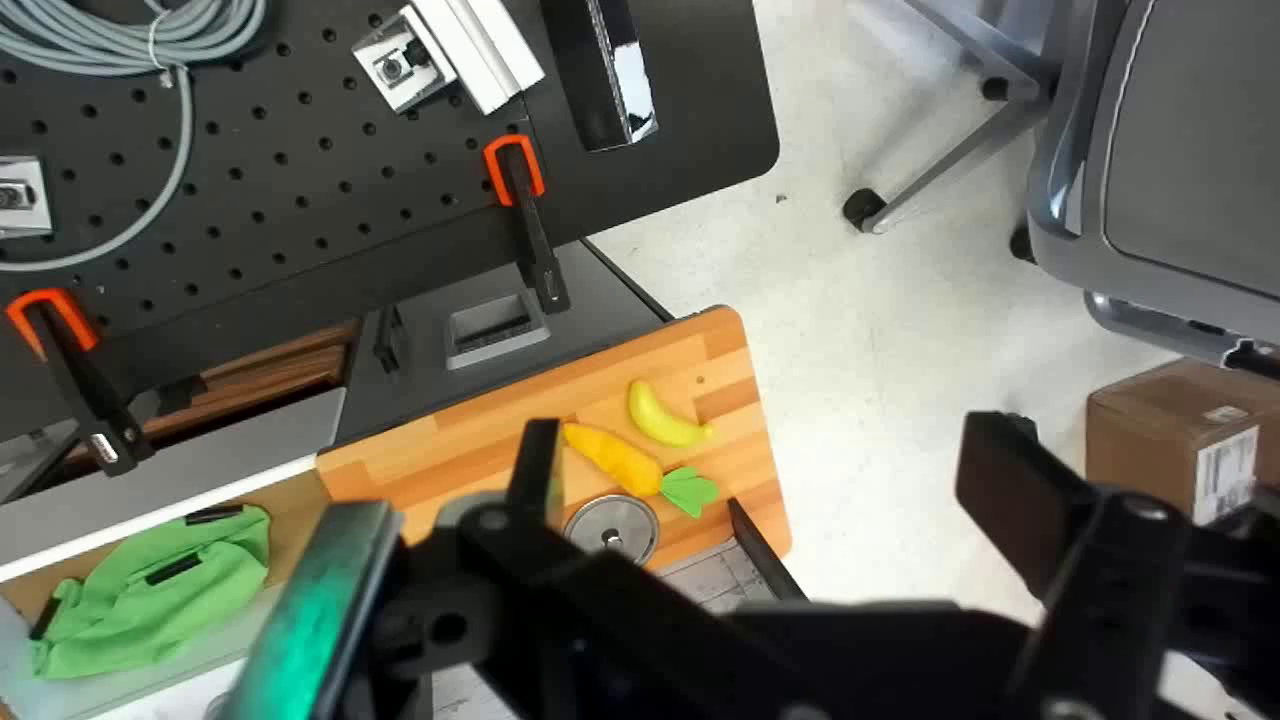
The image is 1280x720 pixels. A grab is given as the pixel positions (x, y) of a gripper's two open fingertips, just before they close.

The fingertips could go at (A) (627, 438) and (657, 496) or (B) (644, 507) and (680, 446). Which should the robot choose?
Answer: B

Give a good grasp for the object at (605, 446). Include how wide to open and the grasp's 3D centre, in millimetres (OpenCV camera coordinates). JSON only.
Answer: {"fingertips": [[626, 505], [658, 426]], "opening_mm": 85, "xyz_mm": [3, 101, 692]}

